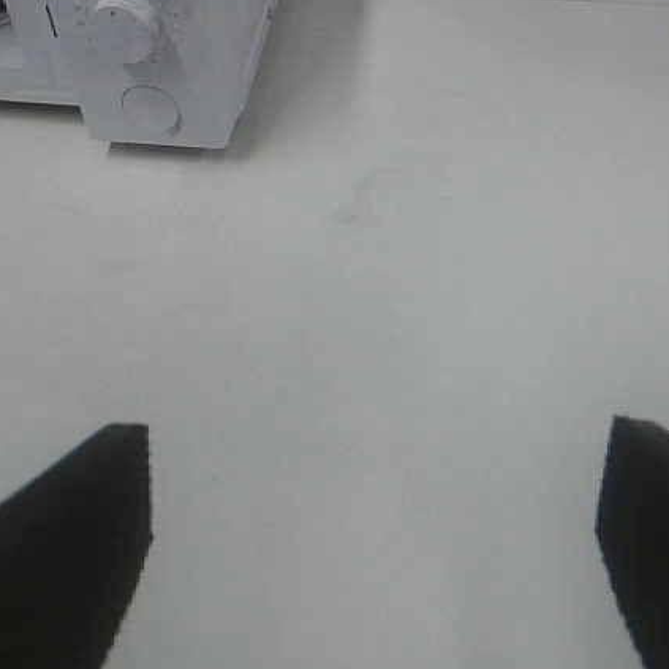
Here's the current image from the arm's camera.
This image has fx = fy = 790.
To be horizontally centred in the wrist-camera photo, does the microwave @ x=135, y=26 need to move right or left?
right
Does shifting the round button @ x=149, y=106 leftward increase its distance from the gripper?
yes
